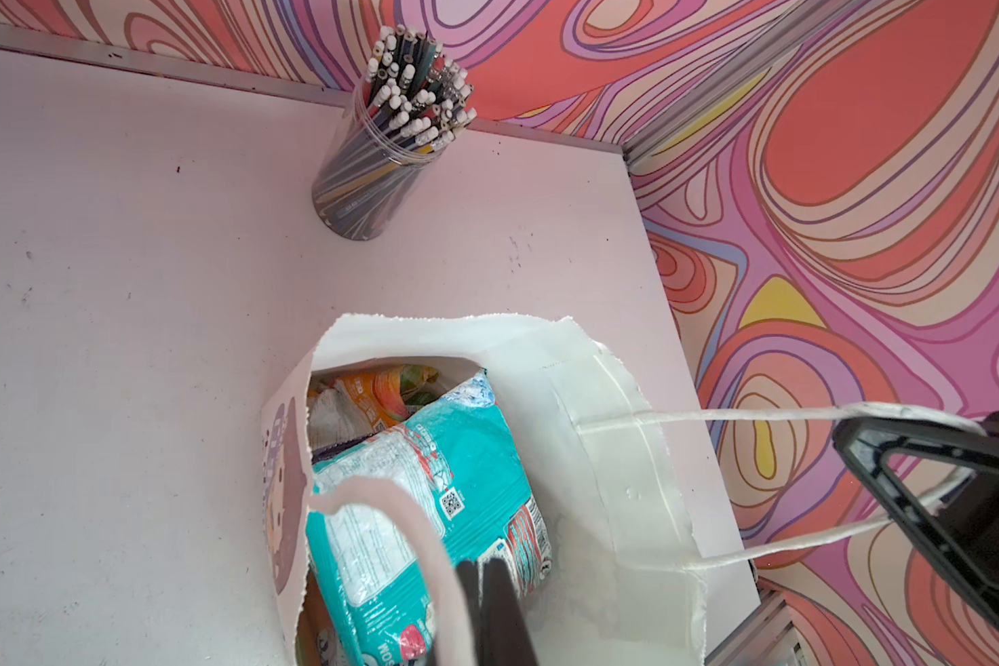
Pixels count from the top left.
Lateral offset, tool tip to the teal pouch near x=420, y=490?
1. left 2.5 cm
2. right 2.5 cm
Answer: 1.
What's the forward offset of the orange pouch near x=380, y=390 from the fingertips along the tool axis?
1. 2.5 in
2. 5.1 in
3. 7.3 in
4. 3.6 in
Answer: 3.
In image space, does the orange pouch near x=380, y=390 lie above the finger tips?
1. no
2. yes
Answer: 2.
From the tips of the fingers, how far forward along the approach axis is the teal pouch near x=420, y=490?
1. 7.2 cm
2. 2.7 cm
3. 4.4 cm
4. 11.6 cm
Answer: 4.
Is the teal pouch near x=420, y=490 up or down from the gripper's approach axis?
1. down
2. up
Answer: 1.
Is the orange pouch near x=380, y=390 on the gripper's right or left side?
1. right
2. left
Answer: 2.
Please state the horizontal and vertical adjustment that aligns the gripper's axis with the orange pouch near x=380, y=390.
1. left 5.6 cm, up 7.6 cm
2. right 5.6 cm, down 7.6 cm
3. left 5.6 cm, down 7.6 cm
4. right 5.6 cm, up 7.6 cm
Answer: 3.
